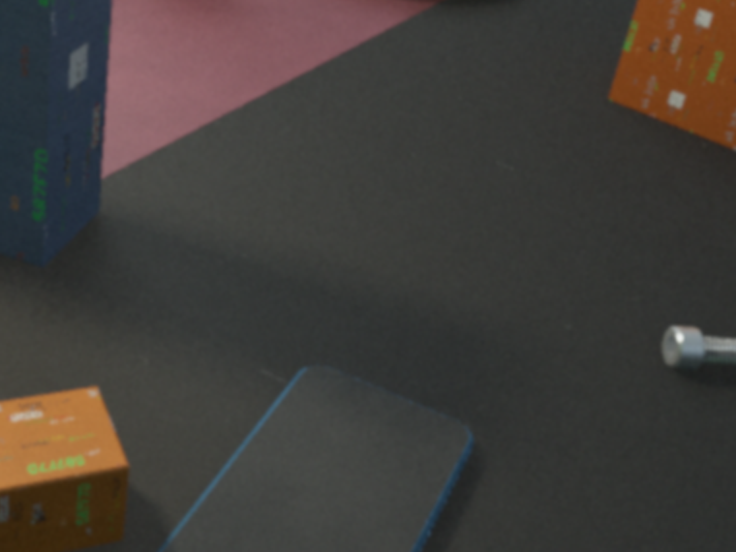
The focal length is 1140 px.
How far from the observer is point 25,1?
446mm

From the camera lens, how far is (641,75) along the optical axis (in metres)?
0.765

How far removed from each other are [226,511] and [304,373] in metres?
0.086

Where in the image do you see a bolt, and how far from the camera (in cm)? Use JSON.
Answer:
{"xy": [706, 350], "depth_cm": 53.9}

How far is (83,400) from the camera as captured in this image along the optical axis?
1.312 ft

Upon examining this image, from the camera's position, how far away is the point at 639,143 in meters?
0.737

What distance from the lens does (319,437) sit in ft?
1.473

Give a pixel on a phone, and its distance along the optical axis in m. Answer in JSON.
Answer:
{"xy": [298, 550], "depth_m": 0.401}

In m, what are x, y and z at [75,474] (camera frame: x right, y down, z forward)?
(-0.096, 0.065, 0.371)

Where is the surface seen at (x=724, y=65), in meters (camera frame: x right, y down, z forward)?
(0.220, -0.133, 0.732)

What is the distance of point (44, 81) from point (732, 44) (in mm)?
448

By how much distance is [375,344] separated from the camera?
51.8cm

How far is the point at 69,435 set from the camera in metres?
0.385

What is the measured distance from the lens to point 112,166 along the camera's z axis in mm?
604
